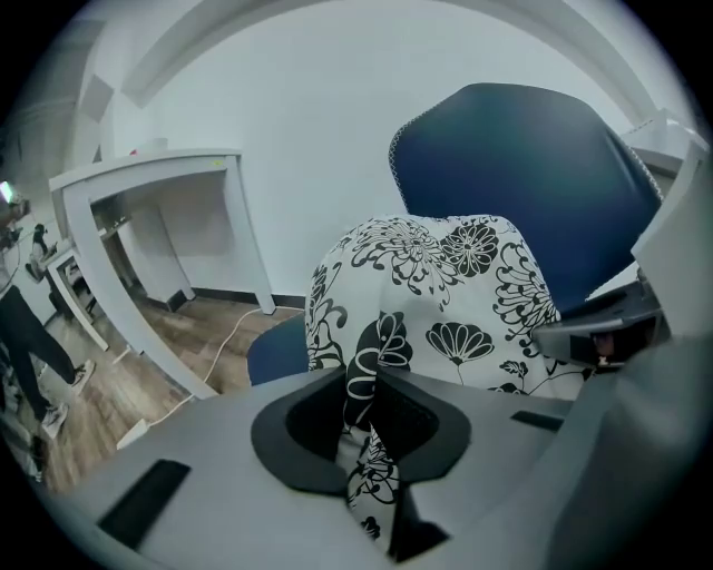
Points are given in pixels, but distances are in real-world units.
- the spot at 430,226 to the spot at 370,327 straight line: 14.2cm
- cushion pixel: 435,291
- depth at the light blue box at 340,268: not in frame
- distance from camera to the fabric at 373,369: 8.9cm
- sensor-to-spot at 489,317 distance: 14.4cm
